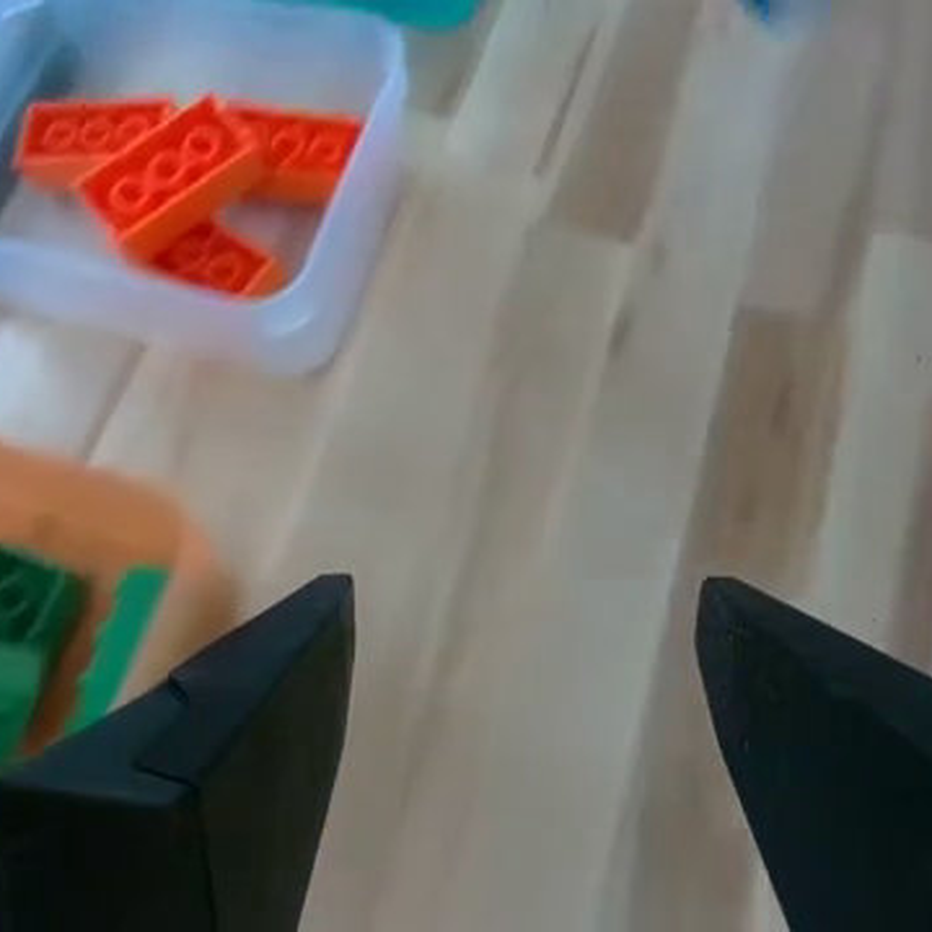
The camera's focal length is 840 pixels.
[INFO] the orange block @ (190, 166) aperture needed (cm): 3.9
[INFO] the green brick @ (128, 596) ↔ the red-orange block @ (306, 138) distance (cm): 19.1
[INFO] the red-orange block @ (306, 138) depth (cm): 33.4
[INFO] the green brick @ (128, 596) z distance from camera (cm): 26.4
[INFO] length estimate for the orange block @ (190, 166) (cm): 6.4
